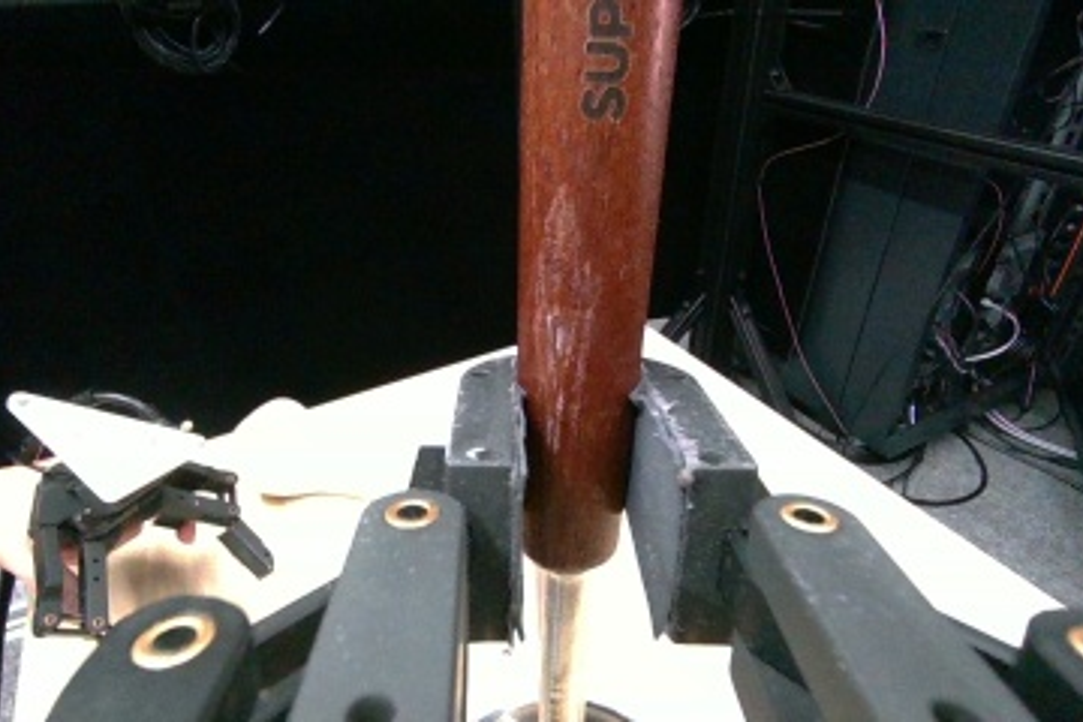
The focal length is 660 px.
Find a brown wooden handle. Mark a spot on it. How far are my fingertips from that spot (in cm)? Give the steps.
Where the fingertips would meet: pixel (558, 411), depth ≈ 11.2 cm
Brown wooden handle: pixel (600, 43), depth ≈ 7.2 cm
Ahead = object depth - fingertip depth = 7.2 - 11.2 = -4.0 cm
Right of the fingertips ≈ 0.1 cm
Down from the fingertips ≈ -4.4 cm
Distance = √(ahead² + right² + down²) = √((-4.0)² + 0.1² + (-4.4)²) = 5.9 cm
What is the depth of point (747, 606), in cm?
7.1
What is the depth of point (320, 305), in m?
1.196
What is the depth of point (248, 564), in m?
0.423
